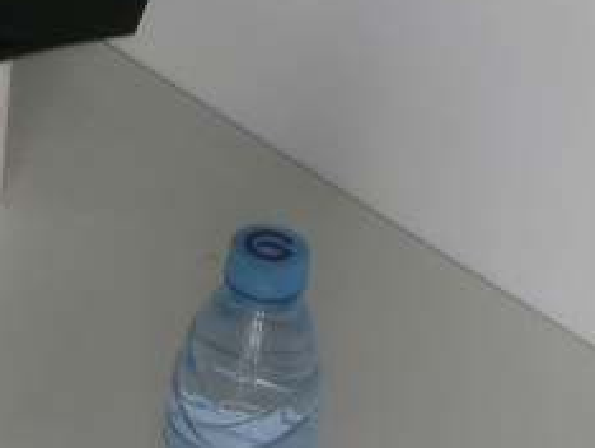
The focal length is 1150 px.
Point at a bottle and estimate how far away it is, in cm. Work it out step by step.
Location: (242, 403)
Endpoints: (174, 381), (316, 410)
Size in the image = √((316 - 174)² + (410 - 381)²) = 145 px
Physical size ≈ 5.9 cm
Distance from the camera = focal length · physical size / size in the image = 1150 · 5.9 / 145 = 46.8 cm
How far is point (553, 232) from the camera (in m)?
0.647
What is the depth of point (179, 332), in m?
0.649
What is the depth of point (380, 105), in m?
0.698
